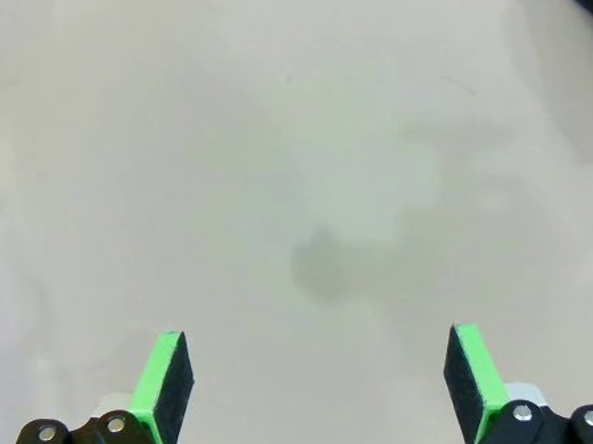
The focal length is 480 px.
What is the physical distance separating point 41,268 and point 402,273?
0.983 ft

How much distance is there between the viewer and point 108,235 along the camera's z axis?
14.44 inches

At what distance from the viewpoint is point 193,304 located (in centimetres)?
36.0

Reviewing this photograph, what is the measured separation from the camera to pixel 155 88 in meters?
0.35

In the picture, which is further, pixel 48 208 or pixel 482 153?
pixel 48 208

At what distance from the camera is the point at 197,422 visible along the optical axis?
0.37 meters

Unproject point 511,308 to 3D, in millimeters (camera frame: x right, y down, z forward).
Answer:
(158, 65, 328)

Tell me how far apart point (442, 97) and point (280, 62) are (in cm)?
12.1

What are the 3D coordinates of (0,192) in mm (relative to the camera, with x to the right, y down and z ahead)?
(-269, -24, 381)

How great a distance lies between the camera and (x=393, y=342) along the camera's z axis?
34.1 cm

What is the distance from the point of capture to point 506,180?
324 millimetres

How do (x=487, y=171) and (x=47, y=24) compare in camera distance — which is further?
(x=47, y=24)

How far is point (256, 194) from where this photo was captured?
34.9 centimetres

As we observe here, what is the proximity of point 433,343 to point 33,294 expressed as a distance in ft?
1.10

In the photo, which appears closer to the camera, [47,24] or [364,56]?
[364,56]

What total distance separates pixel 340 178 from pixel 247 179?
67 mm

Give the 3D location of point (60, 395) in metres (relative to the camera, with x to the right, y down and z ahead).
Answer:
(-0.215, 0.159, 0.384)

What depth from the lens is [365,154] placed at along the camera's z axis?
33.7cm

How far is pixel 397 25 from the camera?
32.8 cm

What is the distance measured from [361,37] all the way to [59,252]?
29.9 centimetres

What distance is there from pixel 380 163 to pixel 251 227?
0.10 m
